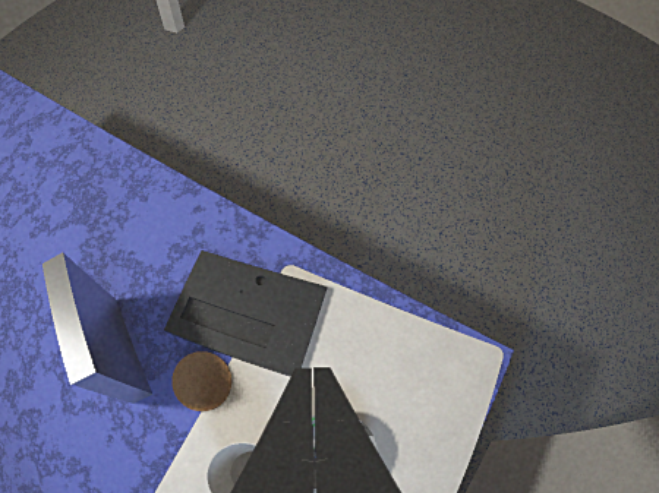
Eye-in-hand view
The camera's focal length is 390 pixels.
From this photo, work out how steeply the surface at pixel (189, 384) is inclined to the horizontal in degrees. 0
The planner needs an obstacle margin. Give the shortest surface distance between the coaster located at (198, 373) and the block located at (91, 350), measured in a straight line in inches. 1.3
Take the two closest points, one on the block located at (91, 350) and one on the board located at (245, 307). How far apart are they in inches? 2.3
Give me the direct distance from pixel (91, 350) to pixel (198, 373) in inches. 6.8
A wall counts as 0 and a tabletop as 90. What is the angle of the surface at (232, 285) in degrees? 89
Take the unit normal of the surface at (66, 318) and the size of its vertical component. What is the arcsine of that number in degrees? 90
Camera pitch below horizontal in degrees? 62
